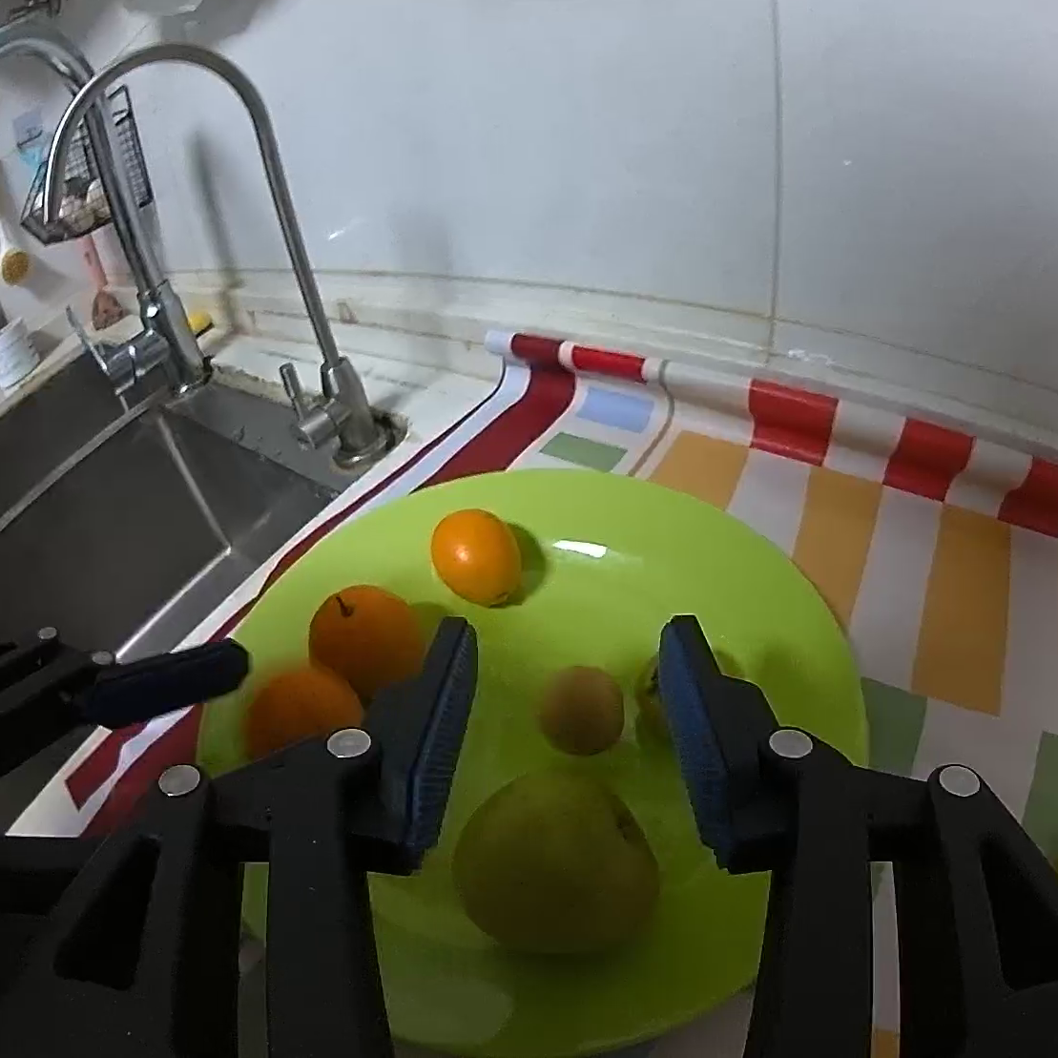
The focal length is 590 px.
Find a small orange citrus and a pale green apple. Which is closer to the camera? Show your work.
Small orange citrus: at (476, 553), depth: about 20.6 cm
Pale green apple: at (557, 863), depth: about 10.5 cm
Comparison: 10.5 < 20.6
Closer to the camera: pale green apple
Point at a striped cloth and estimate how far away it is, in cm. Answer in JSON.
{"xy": [1037, 582], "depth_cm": 19.4}
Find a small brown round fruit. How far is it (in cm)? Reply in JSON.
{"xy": [581, 711], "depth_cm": 14.9}
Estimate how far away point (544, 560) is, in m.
0.233
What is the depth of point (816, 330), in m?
0.255
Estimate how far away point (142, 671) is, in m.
0.129
